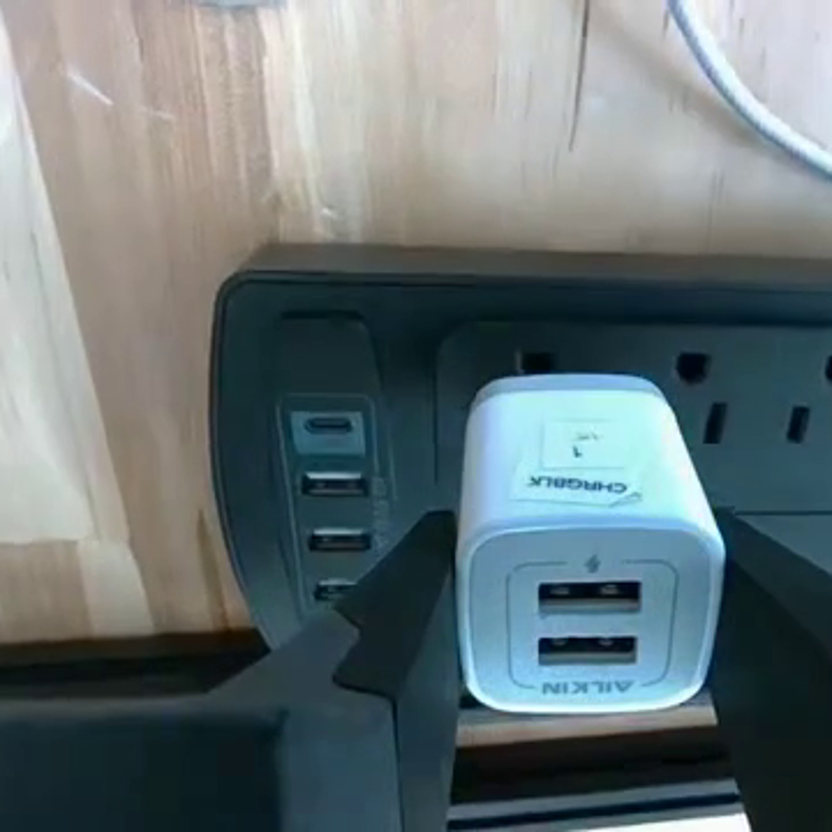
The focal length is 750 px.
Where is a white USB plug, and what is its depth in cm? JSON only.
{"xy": [588, 532], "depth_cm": 8.3}
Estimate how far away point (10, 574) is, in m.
0.184
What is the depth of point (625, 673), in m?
0.091
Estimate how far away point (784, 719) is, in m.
0.075
